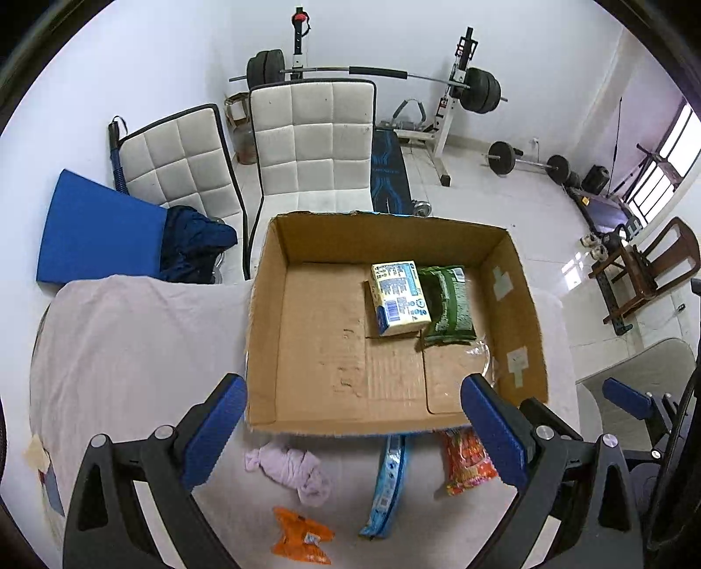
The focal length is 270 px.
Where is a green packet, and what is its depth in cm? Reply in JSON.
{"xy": [451, 307], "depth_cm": 34.3}
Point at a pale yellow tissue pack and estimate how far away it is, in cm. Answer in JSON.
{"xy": [399, 298], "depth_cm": 34.4}
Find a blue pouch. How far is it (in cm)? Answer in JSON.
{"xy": [388, 486], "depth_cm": 26.7}
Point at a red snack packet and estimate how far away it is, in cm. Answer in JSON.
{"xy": [467, 460], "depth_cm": 26.6}
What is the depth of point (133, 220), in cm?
55.9
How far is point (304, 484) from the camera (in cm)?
26.7
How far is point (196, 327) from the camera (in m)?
0.349
